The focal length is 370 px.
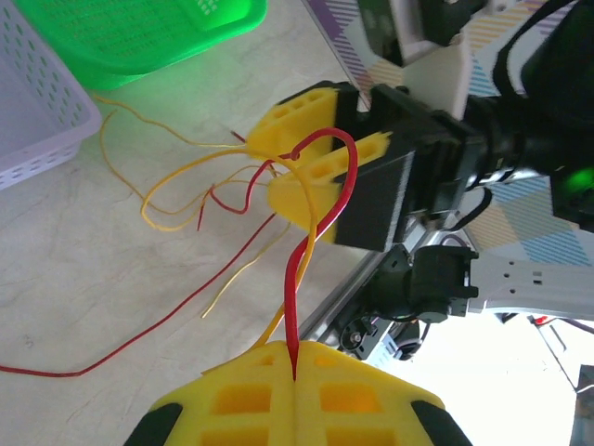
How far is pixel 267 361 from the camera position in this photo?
80 millimetres

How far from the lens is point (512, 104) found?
0.207 m

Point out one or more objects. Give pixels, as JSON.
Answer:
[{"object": "red cable", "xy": [339, 202]}]

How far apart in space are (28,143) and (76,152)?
0.039 metres

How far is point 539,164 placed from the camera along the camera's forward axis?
21.6 centimetres

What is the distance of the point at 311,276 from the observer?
482 millimetres

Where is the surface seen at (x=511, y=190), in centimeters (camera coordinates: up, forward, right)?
(6.0, 65.7, 40.0)

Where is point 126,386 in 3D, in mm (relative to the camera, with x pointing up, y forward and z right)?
(-147, 328, -150)

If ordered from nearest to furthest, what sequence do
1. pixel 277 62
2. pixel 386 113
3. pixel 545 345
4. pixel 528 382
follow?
pixel 386 113 < pixel 277 62 < pixel 528 382 < pixel 545 345

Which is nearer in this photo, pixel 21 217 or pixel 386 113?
pixel 386 113

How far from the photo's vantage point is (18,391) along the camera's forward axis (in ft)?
0.936

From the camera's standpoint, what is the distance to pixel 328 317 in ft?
1.575

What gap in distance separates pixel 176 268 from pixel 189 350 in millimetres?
85

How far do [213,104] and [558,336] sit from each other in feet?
3.038

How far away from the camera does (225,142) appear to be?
0.460 meters

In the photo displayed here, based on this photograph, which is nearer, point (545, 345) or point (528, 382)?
point (528, 382)

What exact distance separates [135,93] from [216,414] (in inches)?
16.60

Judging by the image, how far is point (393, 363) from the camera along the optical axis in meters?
0.527
